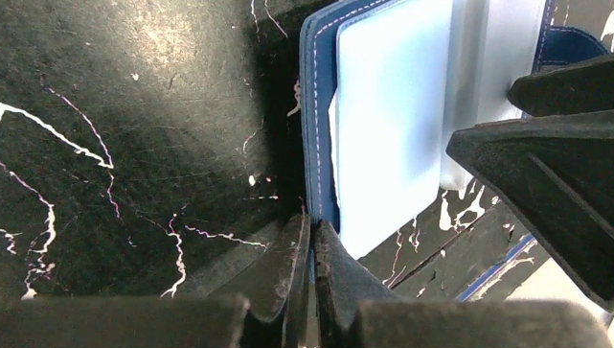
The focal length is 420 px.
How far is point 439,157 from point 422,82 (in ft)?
0.14

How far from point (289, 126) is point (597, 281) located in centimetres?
11.4

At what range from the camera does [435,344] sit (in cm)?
3.1

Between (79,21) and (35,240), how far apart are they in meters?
0.06

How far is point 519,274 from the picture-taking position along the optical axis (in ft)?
1.10

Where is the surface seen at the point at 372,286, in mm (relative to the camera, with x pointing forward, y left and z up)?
(85, -14, -23)

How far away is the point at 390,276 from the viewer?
0.23m

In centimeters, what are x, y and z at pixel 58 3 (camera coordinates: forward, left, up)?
(9.5, 5.7, 3.9)

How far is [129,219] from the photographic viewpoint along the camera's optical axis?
0.417ft

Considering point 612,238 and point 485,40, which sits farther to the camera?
point 485,40

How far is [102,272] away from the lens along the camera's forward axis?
0.426 feet

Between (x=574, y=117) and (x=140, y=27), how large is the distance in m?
0.13

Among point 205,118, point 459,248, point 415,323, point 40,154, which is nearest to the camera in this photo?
point 415,323

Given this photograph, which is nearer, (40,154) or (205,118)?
(40,154)

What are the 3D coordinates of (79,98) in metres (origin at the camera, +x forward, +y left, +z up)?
(0.105, 0.058, 0.019)

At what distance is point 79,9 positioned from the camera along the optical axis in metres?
0.10

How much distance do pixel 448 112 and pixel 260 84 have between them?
0.08 metres

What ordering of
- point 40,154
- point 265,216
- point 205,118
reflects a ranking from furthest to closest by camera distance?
point 265,216 → point 205,118 → point 40,154

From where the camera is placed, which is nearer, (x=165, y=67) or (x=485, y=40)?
(x=165, y=67)

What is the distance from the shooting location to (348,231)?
0.15m

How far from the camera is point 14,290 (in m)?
0.12

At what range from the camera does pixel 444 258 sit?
0.845 feet

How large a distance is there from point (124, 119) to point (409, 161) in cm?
10.3
